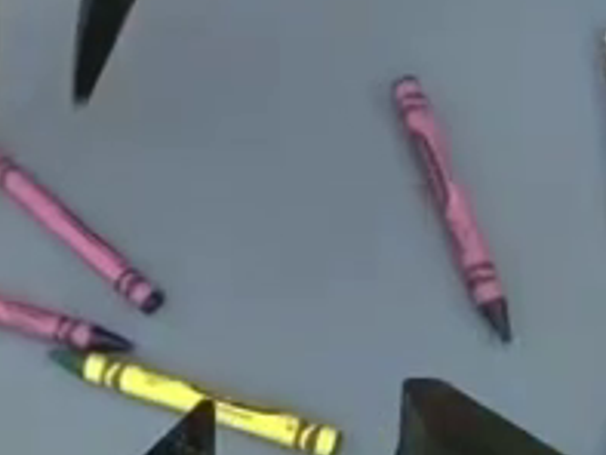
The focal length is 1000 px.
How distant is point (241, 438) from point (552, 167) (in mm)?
128

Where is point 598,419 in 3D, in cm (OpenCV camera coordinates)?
(8.2, 5.4, 28.9)

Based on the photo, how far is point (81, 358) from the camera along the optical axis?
29.7 centimetres

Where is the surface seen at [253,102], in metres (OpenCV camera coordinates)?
(-0.017, -0.041, 0.334)

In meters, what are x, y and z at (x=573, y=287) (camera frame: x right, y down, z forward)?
(0.079, 0.018, 0.305)

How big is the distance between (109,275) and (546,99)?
150 millimetres

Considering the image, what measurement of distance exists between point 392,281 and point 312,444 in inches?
2.22

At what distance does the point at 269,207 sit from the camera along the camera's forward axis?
0.319 metres

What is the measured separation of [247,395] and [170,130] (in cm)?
9.4

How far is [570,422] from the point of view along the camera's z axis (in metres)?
0.290

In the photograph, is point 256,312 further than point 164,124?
No

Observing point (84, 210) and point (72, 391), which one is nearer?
point (72, 391)

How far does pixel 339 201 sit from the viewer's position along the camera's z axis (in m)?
0.319

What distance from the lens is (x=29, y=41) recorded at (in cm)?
34.8

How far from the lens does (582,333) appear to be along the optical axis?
0.300 metres

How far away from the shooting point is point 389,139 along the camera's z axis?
1.072 ft

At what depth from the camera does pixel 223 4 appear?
35.0 cm

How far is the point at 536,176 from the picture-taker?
1.049 ft

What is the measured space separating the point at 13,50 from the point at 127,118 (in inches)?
2.05

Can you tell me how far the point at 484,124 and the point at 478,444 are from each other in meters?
0.247
